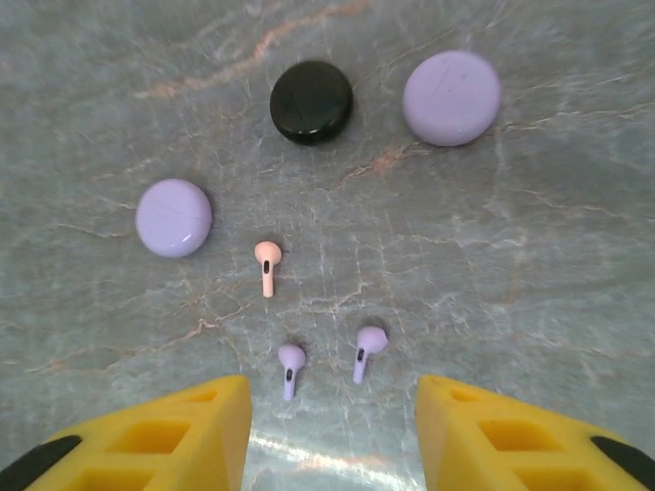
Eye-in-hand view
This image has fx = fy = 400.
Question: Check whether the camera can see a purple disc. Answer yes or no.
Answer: yes

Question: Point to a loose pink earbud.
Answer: x=267, y=264

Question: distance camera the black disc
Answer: approx. 22 centimeters

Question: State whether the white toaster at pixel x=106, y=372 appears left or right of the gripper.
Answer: not visible

